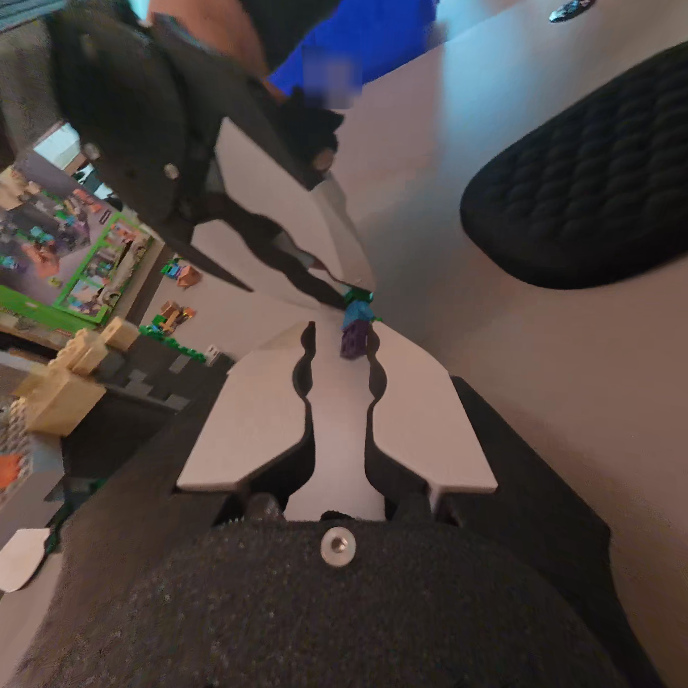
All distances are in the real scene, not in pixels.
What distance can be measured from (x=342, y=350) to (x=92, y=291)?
458 mm

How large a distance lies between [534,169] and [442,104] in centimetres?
17.9

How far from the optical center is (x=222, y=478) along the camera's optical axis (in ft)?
0.21

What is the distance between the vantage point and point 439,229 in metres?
0.23

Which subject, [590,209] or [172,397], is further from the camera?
[172,397]

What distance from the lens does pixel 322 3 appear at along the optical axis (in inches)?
6.50

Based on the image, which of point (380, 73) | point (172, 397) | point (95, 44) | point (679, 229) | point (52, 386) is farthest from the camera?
point (380, 73)

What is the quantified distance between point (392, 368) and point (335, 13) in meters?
0.47

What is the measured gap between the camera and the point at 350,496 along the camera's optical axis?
0.536ft

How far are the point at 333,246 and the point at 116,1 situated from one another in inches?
4.33

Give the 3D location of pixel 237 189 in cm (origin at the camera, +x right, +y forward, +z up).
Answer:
(-4.6, 12.8, 6.8)

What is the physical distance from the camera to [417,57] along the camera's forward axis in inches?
14.97

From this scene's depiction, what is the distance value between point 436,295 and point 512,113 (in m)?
0.19

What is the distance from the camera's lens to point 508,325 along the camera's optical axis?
0.554ft

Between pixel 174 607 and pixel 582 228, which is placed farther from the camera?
pixel 582 228

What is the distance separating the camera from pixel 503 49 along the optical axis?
30.0 cm

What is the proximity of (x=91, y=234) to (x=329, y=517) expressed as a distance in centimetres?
52.2

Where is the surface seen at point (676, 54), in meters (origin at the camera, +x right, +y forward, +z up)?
(0.203, 0.179, 0.176)

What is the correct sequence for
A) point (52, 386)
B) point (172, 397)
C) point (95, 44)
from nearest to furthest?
point (95, 44), point (52, 386), point (172, 397)

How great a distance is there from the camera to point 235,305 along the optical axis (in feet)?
0.99

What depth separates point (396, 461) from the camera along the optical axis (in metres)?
0.07

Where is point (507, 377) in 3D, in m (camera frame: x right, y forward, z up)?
(0.088, 0.156, -0.018)

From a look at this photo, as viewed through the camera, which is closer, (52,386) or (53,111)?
(53,111)
